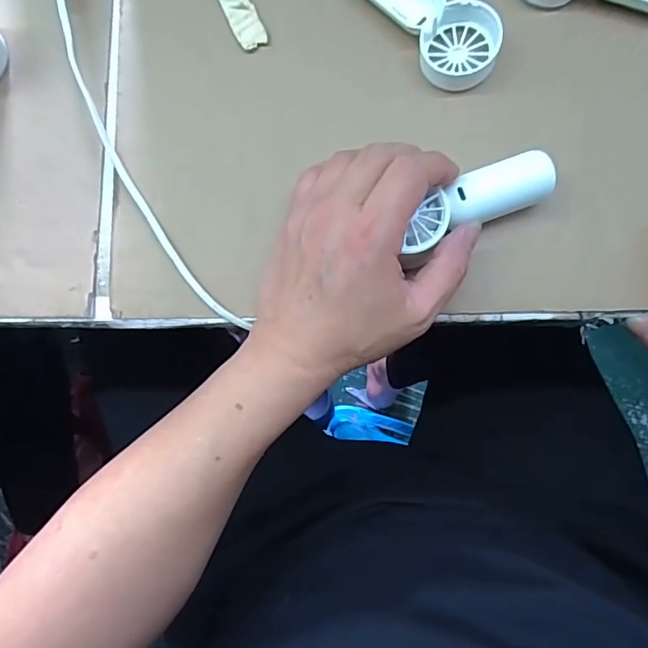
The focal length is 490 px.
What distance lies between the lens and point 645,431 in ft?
3.15

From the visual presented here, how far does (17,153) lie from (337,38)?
223 millimetres

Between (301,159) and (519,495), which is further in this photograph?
(519,495)

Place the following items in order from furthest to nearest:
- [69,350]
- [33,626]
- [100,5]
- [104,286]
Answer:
[69,350] → [100,5] → [104,286] → [33,626]

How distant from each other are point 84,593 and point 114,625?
0.086 feet

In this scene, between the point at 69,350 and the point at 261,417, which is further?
the point at 69,350

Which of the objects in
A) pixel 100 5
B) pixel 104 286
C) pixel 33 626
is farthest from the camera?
pixel 100 5

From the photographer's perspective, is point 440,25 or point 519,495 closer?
point 440,25

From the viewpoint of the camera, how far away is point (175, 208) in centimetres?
32.1

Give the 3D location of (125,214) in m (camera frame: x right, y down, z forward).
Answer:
(-0.127, -0.069, 0.323)

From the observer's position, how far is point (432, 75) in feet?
1.06

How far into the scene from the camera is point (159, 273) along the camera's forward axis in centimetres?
31.4

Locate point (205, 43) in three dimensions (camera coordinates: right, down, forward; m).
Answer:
(-0.079, -0.183, 0.344)

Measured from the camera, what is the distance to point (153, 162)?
33.1cm

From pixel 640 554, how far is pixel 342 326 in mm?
307

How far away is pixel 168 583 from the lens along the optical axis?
0.821ft

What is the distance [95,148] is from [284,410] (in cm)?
21.6

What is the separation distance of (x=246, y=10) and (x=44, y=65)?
13.9 centimetres

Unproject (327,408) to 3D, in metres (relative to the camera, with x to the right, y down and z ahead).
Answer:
(0.006, 0.165, 0.928)

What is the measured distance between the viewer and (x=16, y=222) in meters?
0.33

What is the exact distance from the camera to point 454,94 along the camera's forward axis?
1.080 feet

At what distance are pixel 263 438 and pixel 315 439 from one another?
0.22 metres

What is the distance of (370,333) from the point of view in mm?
261
